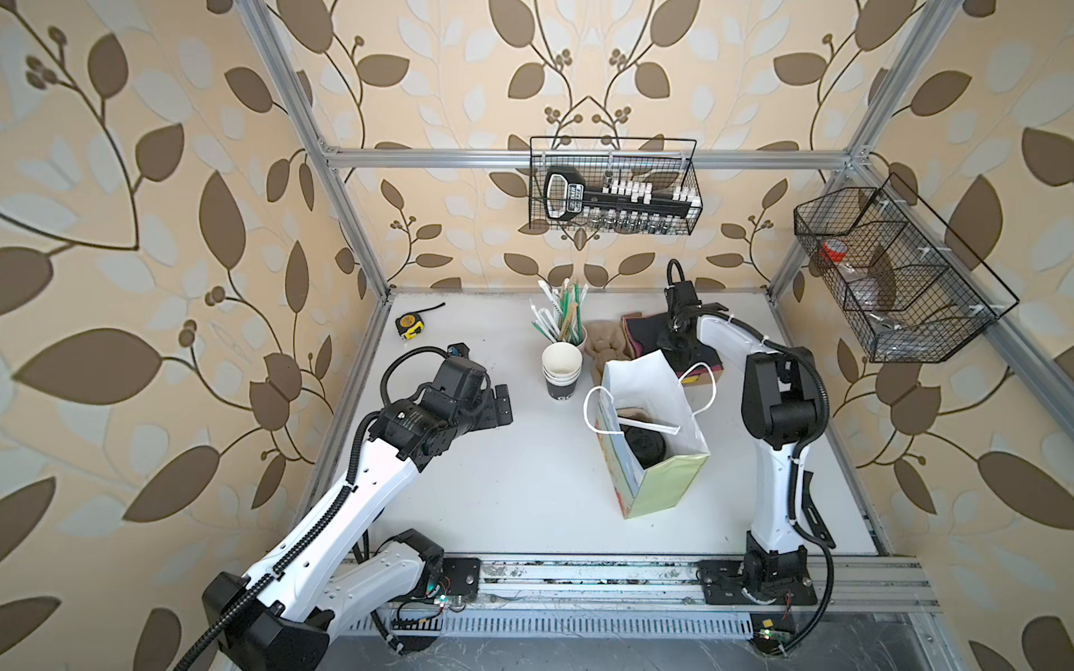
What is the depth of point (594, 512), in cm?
84.2
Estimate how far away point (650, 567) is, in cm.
77.5
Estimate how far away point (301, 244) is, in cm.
88.8
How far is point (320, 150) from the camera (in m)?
0.91
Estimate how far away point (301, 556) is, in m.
0.41
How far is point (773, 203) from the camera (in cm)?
103.6
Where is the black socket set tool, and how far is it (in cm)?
(566, 197), 85.8 cm
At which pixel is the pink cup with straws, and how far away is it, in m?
(565, 324), 0.934 m
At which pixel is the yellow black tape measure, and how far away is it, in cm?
(408, 325), 111.0 cm
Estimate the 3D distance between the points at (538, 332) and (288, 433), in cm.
55.9
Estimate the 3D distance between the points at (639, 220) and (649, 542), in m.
0.67
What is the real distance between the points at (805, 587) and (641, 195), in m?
0.80
